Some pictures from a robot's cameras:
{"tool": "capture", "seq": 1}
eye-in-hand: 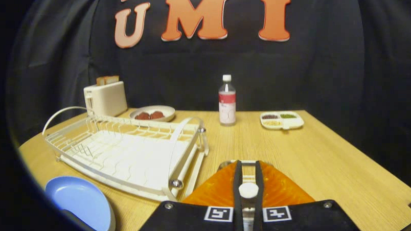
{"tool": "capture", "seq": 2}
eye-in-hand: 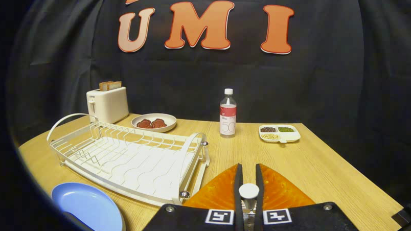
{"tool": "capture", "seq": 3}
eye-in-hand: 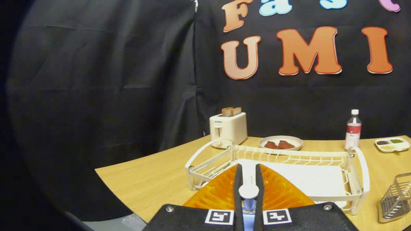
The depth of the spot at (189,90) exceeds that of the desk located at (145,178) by 65.8 cm.
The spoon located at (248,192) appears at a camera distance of 9.9 cm.
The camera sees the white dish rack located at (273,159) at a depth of 54.8 cm.
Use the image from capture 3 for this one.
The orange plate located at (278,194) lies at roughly 8.9 cm from the camera.
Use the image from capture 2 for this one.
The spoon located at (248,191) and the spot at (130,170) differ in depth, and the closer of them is the spoon located at (248,191).
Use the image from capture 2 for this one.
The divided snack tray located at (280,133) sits 55.5 cm from the camera.
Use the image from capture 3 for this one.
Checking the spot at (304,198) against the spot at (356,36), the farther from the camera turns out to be the spot at (356,36).
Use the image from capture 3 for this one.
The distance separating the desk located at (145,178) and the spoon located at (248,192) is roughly 48.6 cm.
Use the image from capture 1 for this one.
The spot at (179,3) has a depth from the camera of 67.3 cm.
